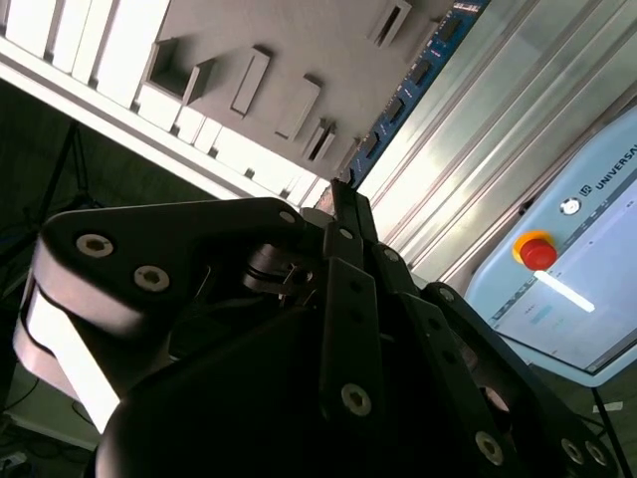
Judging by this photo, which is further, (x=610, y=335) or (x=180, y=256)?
(x=610, y=335)

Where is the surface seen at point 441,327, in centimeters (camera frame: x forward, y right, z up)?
(9.7, 3.1, -2.2)

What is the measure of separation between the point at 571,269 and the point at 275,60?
0.34m

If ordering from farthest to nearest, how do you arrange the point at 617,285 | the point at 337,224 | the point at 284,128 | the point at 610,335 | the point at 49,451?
the point at 49,451, the point at 610,335, the point at 617,285, the point at 284,128, the point at 337,224

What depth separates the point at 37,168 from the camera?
4.215 feet

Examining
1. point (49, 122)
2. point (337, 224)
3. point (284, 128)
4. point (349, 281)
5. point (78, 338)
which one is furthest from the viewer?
point (49, 122)

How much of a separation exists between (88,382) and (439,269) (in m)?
0.40

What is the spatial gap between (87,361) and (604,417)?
205.4cm

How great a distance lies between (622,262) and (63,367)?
0.47 meters

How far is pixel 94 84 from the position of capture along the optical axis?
35.1 centimetres

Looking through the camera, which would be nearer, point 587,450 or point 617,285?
point 587,450

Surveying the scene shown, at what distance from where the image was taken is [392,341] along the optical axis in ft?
0.32

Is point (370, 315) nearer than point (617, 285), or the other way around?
point (370, 315)

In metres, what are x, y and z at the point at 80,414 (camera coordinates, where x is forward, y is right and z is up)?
(1.757, -1.070, -0.804)

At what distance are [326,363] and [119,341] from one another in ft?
0.12

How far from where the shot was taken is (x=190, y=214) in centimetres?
9.3

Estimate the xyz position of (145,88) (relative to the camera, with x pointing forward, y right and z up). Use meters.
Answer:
(0.350, -0.153, 0.133)

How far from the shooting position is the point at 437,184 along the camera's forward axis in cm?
38.1

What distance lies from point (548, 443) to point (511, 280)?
0.34 metres

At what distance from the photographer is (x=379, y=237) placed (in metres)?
0.41

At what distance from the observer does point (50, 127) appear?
47.60 inches

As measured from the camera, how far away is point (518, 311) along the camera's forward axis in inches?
16.34

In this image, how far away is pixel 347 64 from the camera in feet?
1.07
